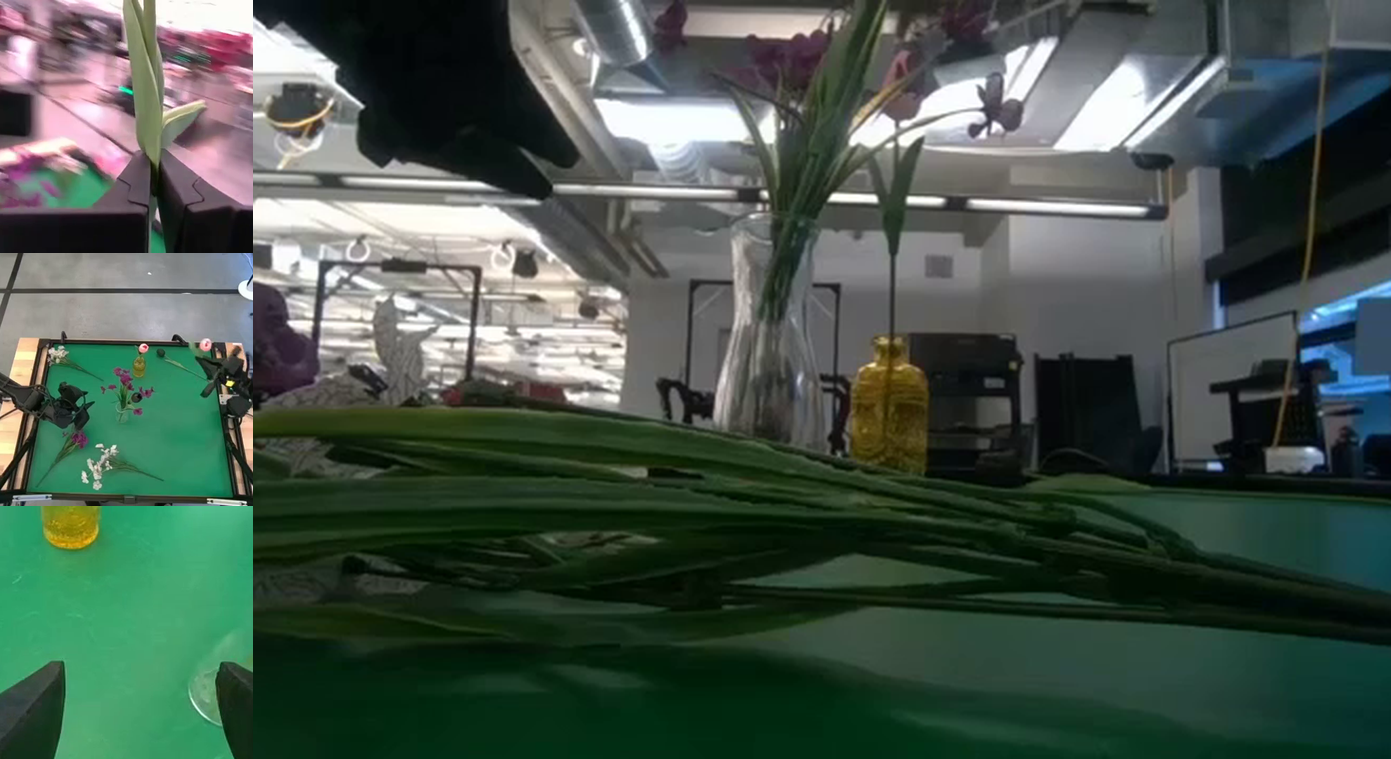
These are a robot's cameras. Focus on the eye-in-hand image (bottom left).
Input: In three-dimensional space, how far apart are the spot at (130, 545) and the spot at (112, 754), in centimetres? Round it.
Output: Roughly 24 centimetres.
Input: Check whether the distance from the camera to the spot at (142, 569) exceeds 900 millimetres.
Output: No.
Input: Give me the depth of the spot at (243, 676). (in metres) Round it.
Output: Roughly 0.09 metres.
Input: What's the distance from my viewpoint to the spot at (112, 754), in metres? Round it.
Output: Roughly 0.28 metres.
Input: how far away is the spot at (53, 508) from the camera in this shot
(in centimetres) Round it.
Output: Roughly 37 centimetres.
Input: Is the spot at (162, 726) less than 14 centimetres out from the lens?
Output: No.
